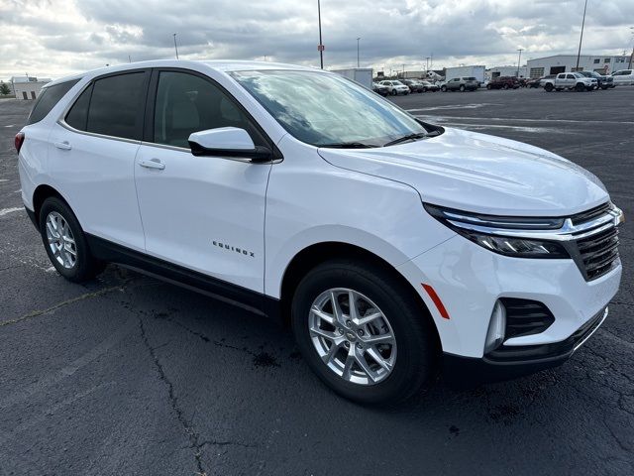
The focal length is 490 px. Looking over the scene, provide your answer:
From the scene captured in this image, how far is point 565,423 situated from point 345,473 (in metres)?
1.21

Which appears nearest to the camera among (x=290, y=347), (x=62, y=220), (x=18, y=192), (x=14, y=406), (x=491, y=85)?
(x=14, y=406)

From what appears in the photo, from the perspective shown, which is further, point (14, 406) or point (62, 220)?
point (62, 220)

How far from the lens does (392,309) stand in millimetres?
2363

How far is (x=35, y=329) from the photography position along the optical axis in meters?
3.71

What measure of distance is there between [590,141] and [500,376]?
12030mm

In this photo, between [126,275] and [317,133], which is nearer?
[317,133]

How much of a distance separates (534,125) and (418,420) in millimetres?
16209

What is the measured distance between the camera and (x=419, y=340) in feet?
7.67

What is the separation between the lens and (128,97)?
3.70 meters

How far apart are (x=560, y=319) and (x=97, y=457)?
2.29m

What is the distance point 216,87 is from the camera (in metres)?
3.11

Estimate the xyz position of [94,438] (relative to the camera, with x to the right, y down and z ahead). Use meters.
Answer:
(-1.15, 1.04, 2.54)

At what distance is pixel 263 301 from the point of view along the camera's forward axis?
293cm

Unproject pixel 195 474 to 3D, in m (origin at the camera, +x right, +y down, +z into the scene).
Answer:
(-0.57, 1.11, 2.31)

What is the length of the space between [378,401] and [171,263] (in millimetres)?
1697

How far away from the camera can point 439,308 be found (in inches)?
87.5

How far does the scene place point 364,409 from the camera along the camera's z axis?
107 inches

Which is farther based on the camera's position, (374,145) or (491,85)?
(491,85)

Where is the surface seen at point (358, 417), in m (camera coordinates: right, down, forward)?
(0.22, 0.97, 2.65)

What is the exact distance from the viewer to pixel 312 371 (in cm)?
294

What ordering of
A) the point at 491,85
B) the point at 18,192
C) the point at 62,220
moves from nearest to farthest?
the point at 62,220 → the point at 18,192 → the point at 491,85

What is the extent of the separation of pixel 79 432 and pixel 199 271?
1.13 metres
